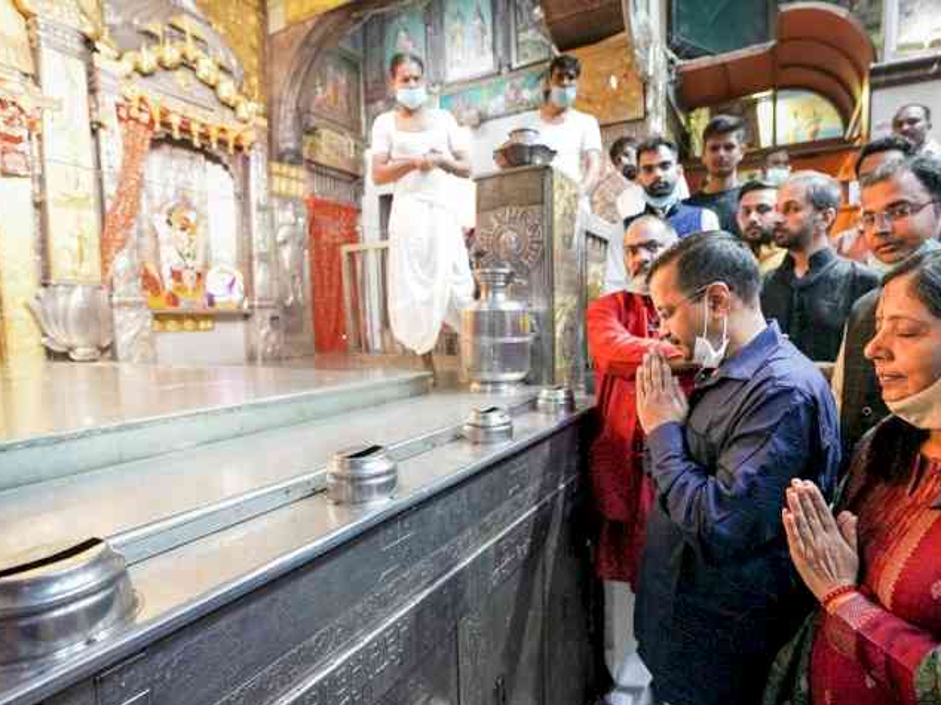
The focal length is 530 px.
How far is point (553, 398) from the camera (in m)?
2.523
